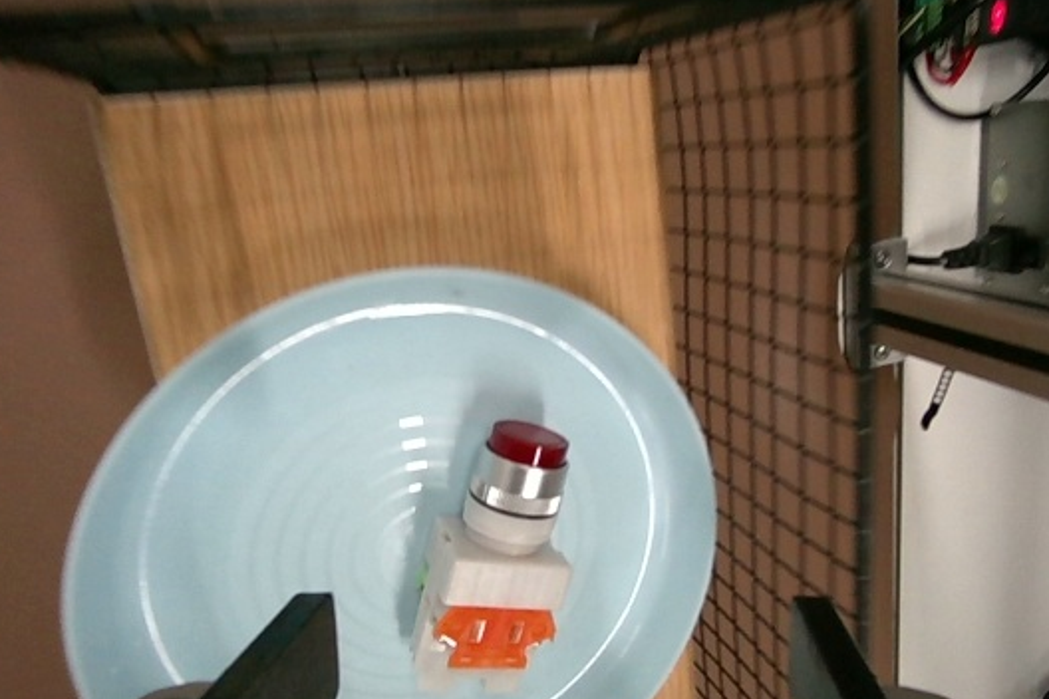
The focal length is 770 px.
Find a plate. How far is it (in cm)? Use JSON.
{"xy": [291, 467], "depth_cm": 21.7}
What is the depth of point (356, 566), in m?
0.23
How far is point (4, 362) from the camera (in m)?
0.32
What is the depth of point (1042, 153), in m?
0.46
